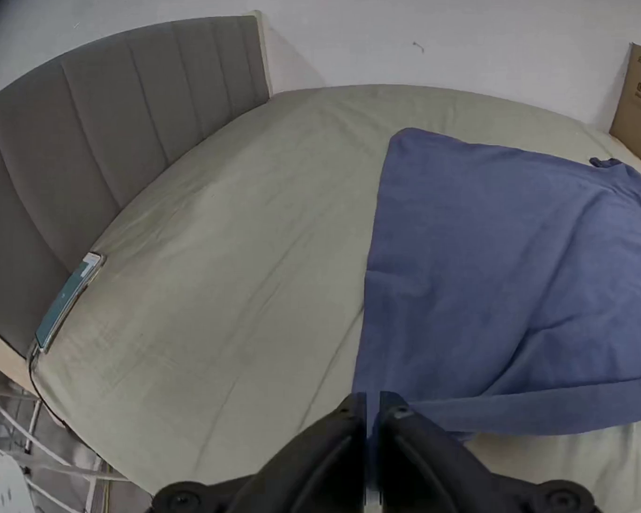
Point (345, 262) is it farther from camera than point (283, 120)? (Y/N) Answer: N
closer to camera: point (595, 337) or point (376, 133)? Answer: point (595, 337)
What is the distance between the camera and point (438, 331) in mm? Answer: 170 mm
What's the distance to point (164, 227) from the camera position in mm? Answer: 344 mm
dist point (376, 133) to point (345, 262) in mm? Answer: 331 mm
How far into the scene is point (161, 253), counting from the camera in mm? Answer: 299 mm
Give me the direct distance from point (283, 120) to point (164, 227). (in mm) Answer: 408 mm
